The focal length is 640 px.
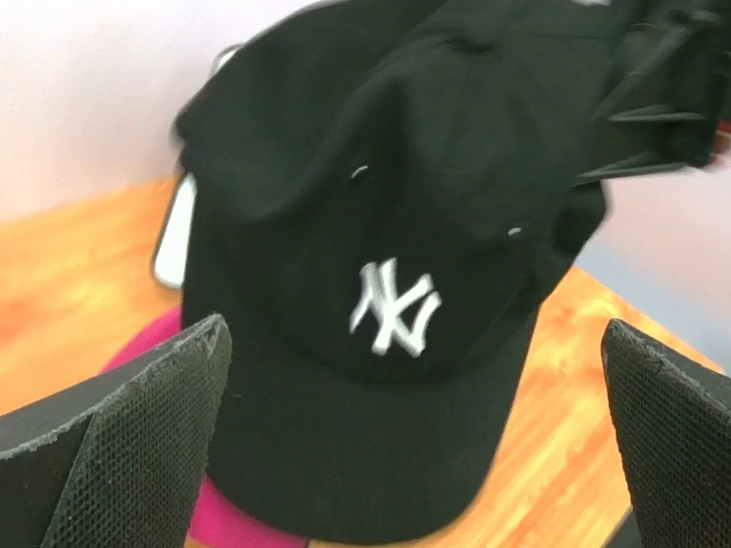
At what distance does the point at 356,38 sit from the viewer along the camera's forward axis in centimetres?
24.7

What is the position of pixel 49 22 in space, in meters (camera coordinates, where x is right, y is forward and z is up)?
(-0.321, 0.665, 0.258)

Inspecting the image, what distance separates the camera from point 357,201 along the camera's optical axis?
0.23 m

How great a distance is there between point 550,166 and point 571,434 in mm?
541

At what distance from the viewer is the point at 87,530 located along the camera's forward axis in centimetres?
9.1

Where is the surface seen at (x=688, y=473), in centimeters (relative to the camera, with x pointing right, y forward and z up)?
(5.2, 9.9, -3.2)

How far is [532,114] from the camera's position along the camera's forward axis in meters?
0.23

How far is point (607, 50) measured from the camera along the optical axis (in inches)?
9.43

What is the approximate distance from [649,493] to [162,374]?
9.2 cm

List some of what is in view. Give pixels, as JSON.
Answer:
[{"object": "magenta brim", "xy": [231, 520]}]

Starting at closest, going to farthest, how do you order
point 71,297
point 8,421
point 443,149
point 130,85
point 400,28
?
point 8,421 → point 443,149 → point 400,28 → point 71,297 → point 130,85

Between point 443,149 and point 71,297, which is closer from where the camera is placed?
point 443,149

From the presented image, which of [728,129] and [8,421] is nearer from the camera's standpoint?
[8,421]

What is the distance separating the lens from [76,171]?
2.603ft

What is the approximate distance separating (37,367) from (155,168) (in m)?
0.34

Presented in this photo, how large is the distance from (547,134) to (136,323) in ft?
1.86

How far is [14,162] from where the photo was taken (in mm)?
732

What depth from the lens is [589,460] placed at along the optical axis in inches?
26.49
